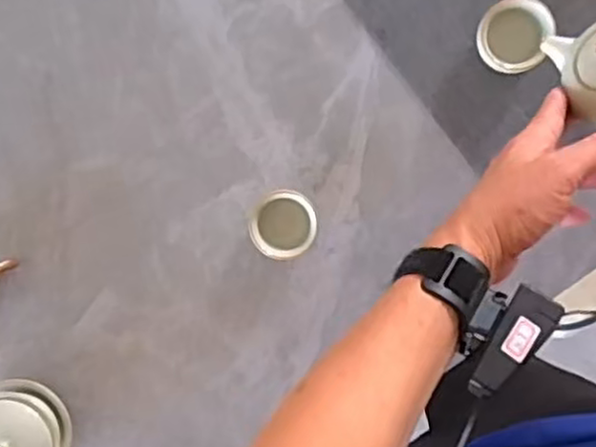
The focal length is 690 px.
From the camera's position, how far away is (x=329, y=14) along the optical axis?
606 mm

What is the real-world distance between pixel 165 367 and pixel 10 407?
13.9cm

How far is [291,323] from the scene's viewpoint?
0.625 meters

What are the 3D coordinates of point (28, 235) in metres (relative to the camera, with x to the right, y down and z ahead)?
(-0.252, 0.011, 0.627)

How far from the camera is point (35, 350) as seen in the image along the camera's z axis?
64.7 centimetres

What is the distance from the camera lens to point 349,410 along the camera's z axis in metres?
0.349

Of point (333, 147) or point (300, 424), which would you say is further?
point (333, 147)

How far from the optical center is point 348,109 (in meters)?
0.615

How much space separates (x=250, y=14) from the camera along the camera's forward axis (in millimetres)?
611

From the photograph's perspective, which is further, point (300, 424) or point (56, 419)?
point (56, 419)

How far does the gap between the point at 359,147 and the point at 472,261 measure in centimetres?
22.7

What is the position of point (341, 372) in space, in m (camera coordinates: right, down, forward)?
(0.022, 0.078, 0.362)

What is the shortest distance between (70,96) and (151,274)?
0.178m

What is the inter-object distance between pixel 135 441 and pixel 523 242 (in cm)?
40.9

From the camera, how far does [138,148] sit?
625 millimetres

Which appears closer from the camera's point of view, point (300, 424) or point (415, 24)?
point (300, 424)

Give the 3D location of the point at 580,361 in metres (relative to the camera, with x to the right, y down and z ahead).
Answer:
(0.528, 0.259, 1.326)

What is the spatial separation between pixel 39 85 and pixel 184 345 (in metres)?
0.272

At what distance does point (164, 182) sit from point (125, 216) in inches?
1.92

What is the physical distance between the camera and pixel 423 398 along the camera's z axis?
385mm

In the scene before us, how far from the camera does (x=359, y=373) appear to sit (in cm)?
36.4

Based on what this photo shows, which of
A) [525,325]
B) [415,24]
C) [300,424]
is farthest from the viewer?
[415,24]

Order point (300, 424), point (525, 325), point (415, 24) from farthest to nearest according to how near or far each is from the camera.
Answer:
point (415, 24) > point (525, 325) > point (300, 424)
